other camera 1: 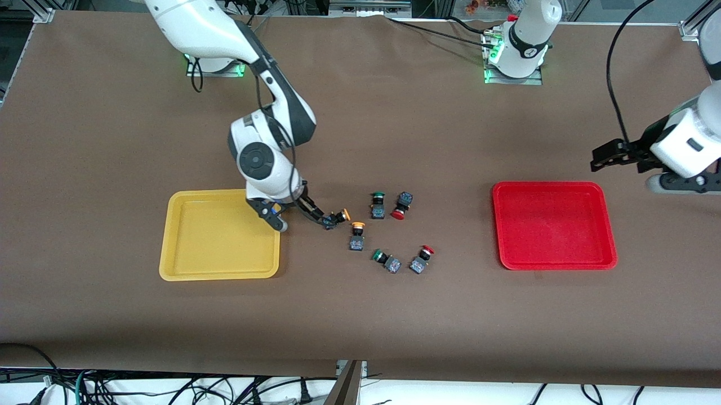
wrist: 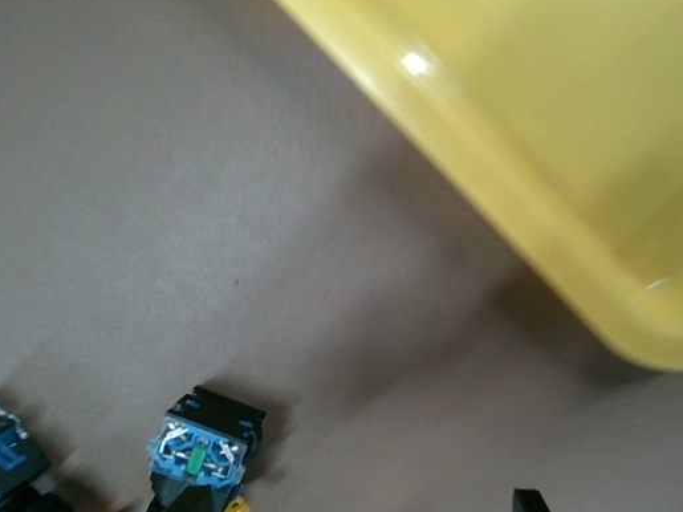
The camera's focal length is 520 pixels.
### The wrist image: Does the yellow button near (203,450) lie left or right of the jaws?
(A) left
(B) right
(A) left

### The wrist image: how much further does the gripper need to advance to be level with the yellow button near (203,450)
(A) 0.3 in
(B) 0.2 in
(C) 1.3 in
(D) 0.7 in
(C) 1.3 in

